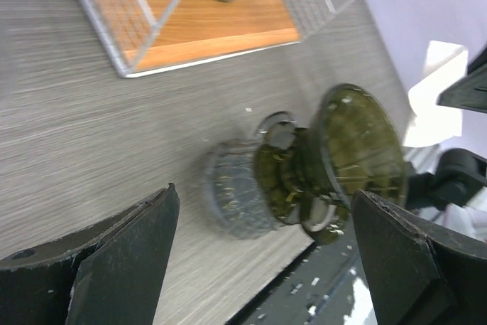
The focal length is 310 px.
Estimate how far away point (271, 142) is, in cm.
26.0
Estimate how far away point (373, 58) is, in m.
0.683
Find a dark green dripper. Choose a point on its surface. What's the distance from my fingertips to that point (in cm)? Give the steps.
Where the fingertips would meet: at (266, 193), depth: about 14.9 cm
Dark green dripper: at (302, 166), depth: about 21.7 cm
Ahead = object depth - fingertip depth = 21.7 - 14.9 = 6.8 cm
Right of the fingertips: about 2.4 cm
Down from the fingertips: about -1.0 cm
Total distance = sqrt(ahead^2 + right^2 + down^2) = sqrt(6.8^2 + 2.4^2 + (-1.0)^2) = 7.3 cm
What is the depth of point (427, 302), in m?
0.079
